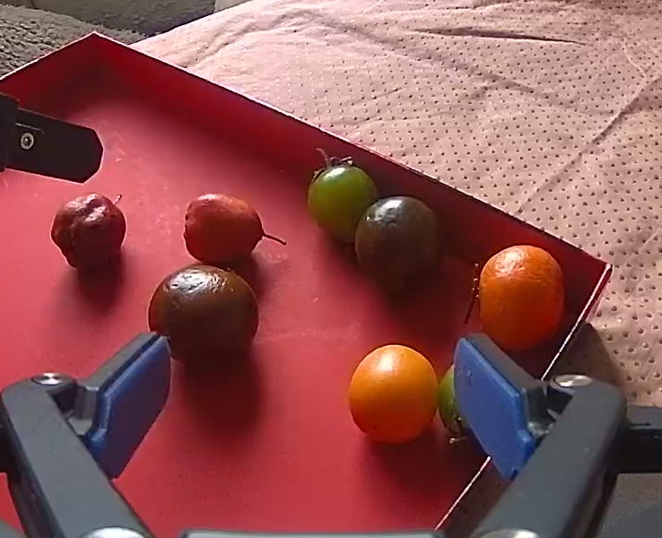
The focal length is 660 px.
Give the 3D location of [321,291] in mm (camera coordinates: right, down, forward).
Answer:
(-4, 9, 277)

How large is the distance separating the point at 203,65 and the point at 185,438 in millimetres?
279

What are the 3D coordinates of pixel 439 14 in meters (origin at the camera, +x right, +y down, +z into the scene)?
(0.076, -0.174, 0.435)

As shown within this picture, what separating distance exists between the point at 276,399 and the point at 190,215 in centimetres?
8.6

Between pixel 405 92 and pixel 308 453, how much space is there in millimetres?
235

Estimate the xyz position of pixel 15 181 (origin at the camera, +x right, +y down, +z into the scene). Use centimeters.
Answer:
(-17.0, -4.4, 33.1)

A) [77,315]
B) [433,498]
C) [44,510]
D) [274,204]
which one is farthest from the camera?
[274,204]

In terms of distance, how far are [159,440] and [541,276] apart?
0.485 ft

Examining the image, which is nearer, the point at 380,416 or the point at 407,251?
the point at 380,416

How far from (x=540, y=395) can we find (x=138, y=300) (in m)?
0.211

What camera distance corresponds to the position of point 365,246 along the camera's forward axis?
262 millimetres

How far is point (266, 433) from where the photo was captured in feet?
0.763

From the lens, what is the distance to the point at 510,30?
1.369ft

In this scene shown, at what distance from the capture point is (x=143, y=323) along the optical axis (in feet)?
0.880

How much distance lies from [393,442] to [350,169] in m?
0.122

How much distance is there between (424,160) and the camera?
0.340 m

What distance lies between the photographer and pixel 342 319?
0.874 feet

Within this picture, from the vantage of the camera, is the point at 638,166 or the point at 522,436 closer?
the point at 522,436

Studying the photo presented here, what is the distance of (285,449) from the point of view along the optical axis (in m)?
0.227

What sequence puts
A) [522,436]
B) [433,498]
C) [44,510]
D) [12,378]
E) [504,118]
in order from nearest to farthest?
[44,510] → [522,436] → [433,498] → [12,378] → [504,118]

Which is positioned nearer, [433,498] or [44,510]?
[44,510]

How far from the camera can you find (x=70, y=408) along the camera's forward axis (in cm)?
9.2

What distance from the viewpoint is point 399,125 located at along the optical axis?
0.364 metres
